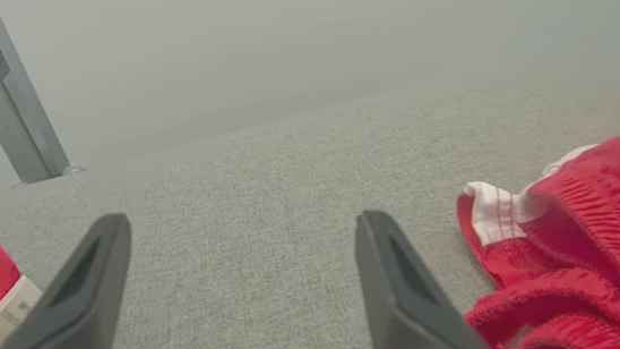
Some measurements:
### From the camera's point of view, which is nearer: pixel x=384, y=308 or pixel x=612, y=269? Reply in plain English.
Pixel x=384, y=308 is in front.

### Give me the range from the camera to pixel x=295, y=56. Round it. Reply in plain English.
27 in, roughly.

### Give me the range from the camera to pixel x=435, y=345. Round it. Reply in plain English.
Looks like 3 in.

### Estimate depth: pixel x=436, y=19. Round it. Reply in plain English.
Close to 27 in.

### What's the distance between pixel x=384, y=308 and pixel x=295, y=56? Round it. Reply in plain English.
25 in or so.

